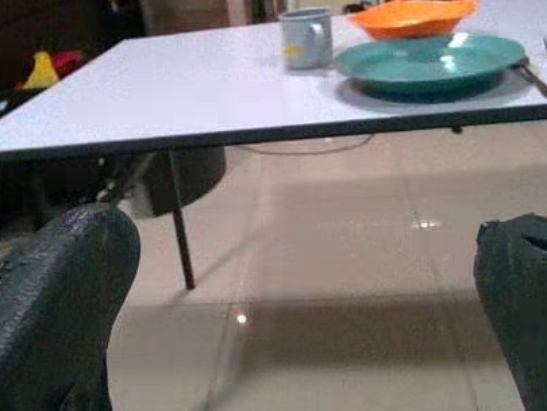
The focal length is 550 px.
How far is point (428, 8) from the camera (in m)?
0.88
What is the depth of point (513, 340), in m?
0.09
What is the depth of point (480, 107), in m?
0.61
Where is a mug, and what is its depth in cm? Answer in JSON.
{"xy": [307, 27], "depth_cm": 81.4}
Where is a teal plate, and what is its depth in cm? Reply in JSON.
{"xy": [439, 64], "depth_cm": 71.8}
